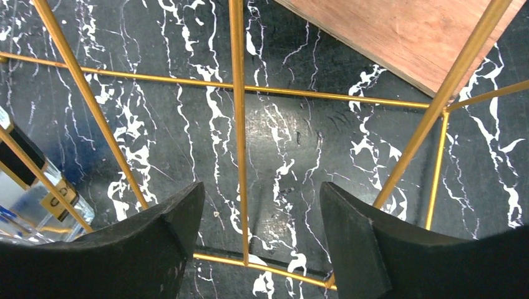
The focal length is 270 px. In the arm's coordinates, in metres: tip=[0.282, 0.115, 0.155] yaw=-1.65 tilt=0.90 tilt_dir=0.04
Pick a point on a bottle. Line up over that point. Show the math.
Bottle: pixel (37, 222)
Going straight down, the gripper lands at: (275, 171)
Offset right in the image ≈ -0.205 m
Offset up in the image ≈ -0.042 m
Image right, in the arm's axes = (cos(yaw), sin(yaw)) = (cos(-1.65), sin(-1.65)) = (-0.079, -0.997)
Image up, in the arm's axes = (-sin(yaw), cos(yaw)) = (0.997, -0.079)
Move = offset right × image right + offset up × image up = -0.205 × (-0.079, -0.997) + (-0.042) × (0.997, -0.079) = (-0.026, 0.208) m
Target = tip + move = (0.282, 0.115) + (-0.026, 0.208) = (0.256, 0.323) m
Length of the move = √((-0.026)² + 0.208²) = 0.210 m
Lined up already (within 0.02 m)? 0.210 ≥ 0.02, so no
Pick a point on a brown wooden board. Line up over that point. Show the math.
Brown wooden board: pixel (410, 33)
Going straight down, the gripper lands at: (275, 171)
Offset right in the image ≈ 0.135 m
Offset up in the image ≈ 0.135 m
Image right, in the arm's axes = (cos(yaw), sin(yaw)) = (cos(-1.65), sin(-1.65)) = (-0.079, -0.997)
Image up, in the arm's axes = (-sin(yaw), cos(yaw)) = (0.997, -0.079)
Move = offset right × image right + offset up × image up = 0.135 × (-0.079, -0.997) + 0.135 × (0.997, -0.079) = (0.124, -0.145) m
Target = tip + move = (0.282, 0.115) + (0.124, -0.145) = (0.406, -0.030) m
Length of the move = √(0.124² + (-0.145)²) = 0.191 m
Lined up already (within 0.02 m)? 0.191 ≥ 0.02, so no
